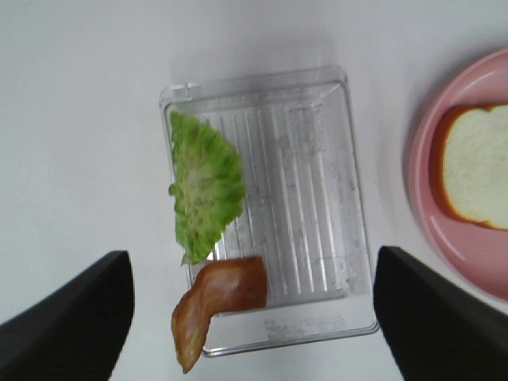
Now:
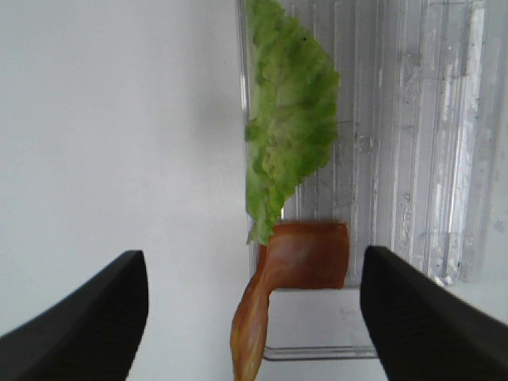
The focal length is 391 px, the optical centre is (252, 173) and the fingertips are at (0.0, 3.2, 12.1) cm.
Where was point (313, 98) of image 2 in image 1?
[225, 172]
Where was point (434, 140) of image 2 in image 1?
[309, 193]
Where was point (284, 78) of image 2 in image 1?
[204, 161]
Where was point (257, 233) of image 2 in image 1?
[188, 258]
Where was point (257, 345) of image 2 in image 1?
[195, 339]
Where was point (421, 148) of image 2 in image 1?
[302, 199]
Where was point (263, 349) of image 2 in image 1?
[202, 345]
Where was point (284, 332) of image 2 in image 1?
[221, 340]
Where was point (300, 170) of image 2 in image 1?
[223, 220]
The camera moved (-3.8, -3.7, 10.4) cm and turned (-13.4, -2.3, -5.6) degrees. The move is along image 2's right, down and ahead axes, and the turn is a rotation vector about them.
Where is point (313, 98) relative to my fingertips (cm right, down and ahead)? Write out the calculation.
In image 1: (225, 172)
Lens distortion: small
Without the rotation = (225, 172) rotated by (13.4, 2.3, 5.6) degrees = (245, 77)
Shift in x = 245 - 313 = -68 px
Pixels from centre = 245 - 252 = -7 px
Depth = (focal length * move right - pixels from centre * move ahead) / shift = (391 * (-3.8) - (-7) * 10.4) / (-68) = (-1485.8 - (-72.8)) / (-68) = -1413 / (-68) = 20.8 cm
Right of the camera = (x - centre x) * depth / focal length = (313 - 252) * 20.8 / 391 = 3.2 cm
Down from the camera = (y - centre y) * depth / focal length = (98 - 173) * 20.8 / 391 = -4.0 cm
Offset = (right, down, depth) - fingertips = (3.2, -4.0, 20.8) - (0.0, 3.2, 12.1) = (3.2, -7.2, 8.7) cm
Between the fingers? no
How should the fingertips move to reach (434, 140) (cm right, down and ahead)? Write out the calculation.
In image 1: (309, 193)
Lens distortion: small
Without the rotation = (309, 193) rotated by (13.4, 2.3, 5.6) degrees = (328, 107)
Shift in x = 328 - 434 = -106 px
Pixels from centre = 328 - 252 = 76 px
Depth = (focal length * move right - pixels from centre * move ahead) / shift = (391 * (-3.8) - 76 * 10.4) / (-106) = (-1485.8 - 790.4) / (-106) = -2276.2 / (-106) = 21.5 cm
Right of the camera = (x - centre x) * depth / focal length = (434 - 252) * 21.5 / 391 = 10.0 cm
Down from the camera = (y - centre y) * depth / focal length = (140 - 173) * 21.5 / 391 = -1.8 cm
Offset = (right, down, depth) - fingertips = (10.0, -1.8, 21.5) - (0.0, 3.2, 12.1) = (10.0, -5.0, 9.4) cm
Between the fingers? no
